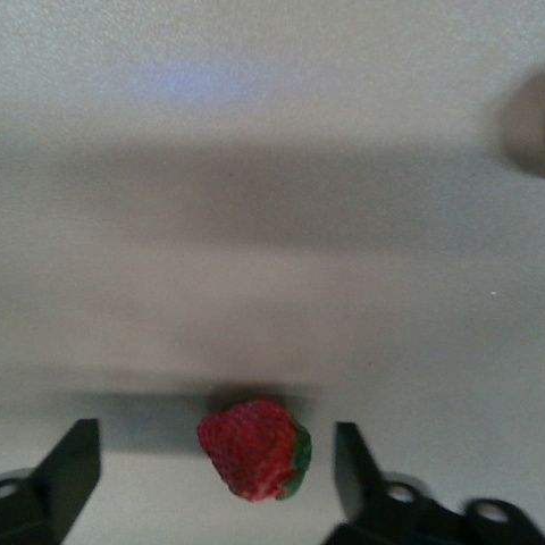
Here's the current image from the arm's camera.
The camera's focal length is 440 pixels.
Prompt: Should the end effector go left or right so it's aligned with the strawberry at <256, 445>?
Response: right

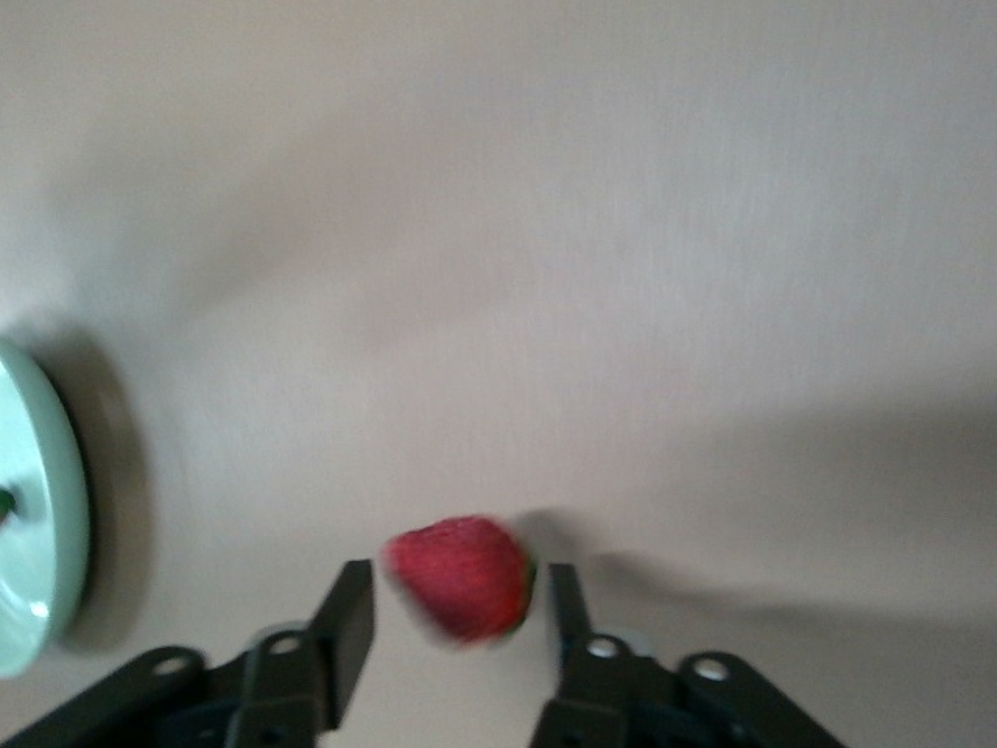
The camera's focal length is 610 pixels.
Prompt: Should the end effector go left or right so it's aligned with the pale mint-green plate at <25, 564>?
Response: left

